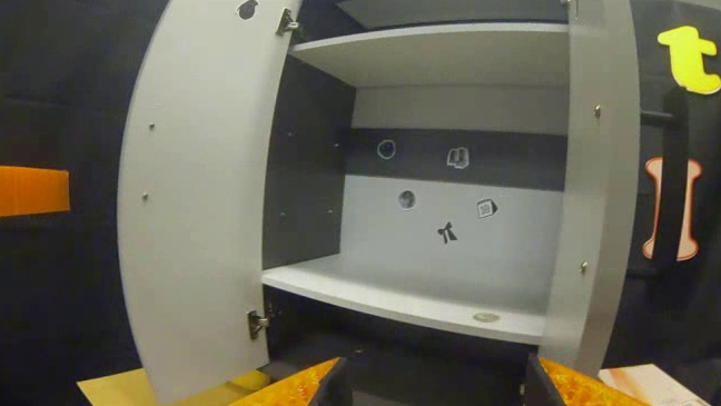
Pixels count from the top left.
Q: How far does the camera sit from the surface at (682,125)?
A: The surface at (682,125) is at a depth of 63 cm.
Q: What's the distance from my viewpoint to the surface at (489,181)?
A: The camera's distance to the surface at (489,181) comes out to 66 cm.
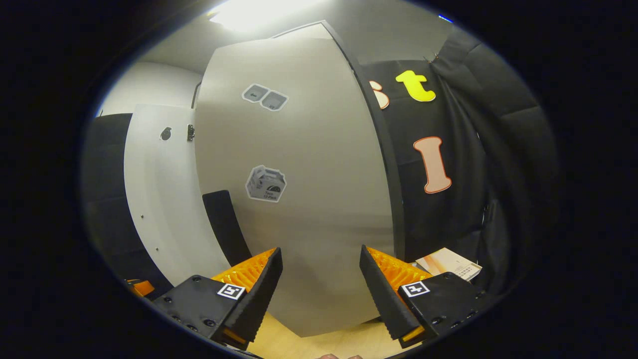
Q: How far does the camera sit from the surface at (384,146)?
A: The surface at (384,146) is at a depth of 21 cm.
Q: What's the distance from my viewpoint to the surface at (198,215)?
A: The camera's distance to the surface at (198,215) comes out to 35 cm.
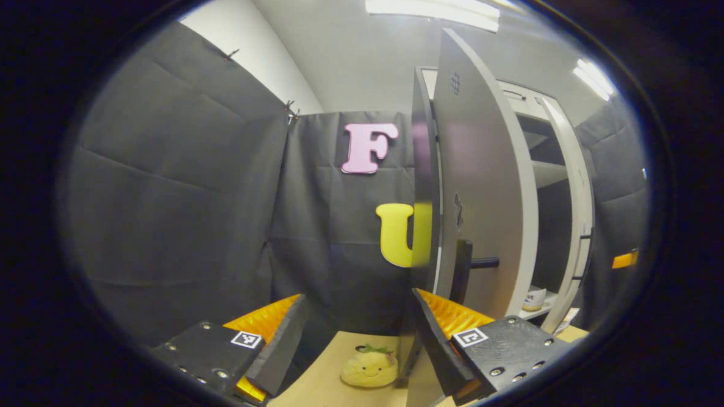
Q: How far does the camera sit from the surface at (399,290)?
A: The surface at (399,290) is at a depth of 40 cm.
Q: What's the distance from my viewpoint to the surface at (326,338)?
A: The camera's distance to the surface at (326,338) comes out to 38 cm.
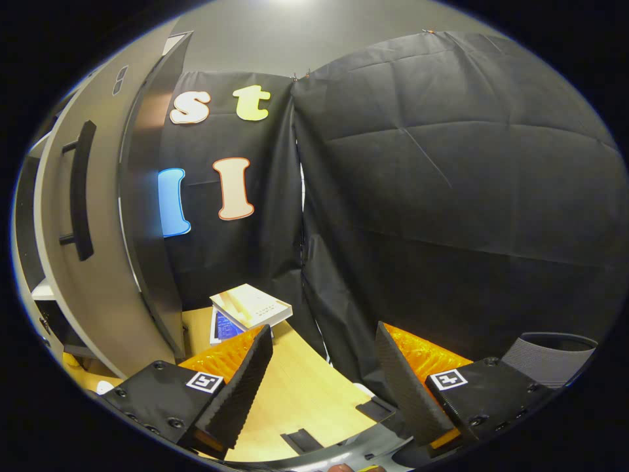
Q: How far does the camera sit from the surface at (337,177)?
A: The surface at (337,177) is at a depth of 77 cm.
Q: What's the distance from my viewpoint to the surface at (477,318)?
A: The camera's distance to the surface at (477,318) comes out to 43 cm.
